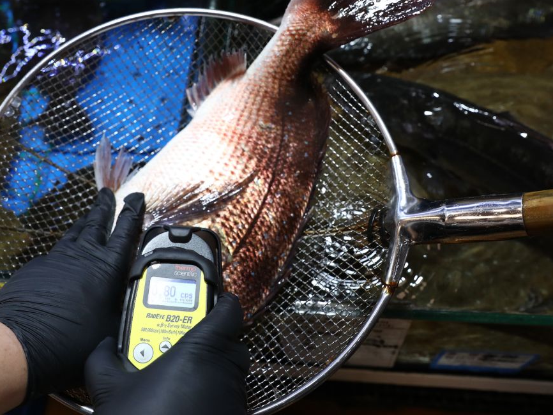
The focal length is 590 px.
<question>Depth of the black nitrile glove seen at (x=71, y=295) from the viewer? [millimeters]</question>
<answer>435 mm</answer>
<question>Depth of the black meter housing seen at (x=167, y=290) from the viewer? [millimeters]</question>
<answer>411 mm</answer>
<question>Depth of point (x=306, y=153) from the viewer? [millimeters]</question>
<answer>537 mm</answer>
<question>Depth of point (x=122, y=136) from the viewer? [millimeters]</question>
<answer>593 mm</answer>
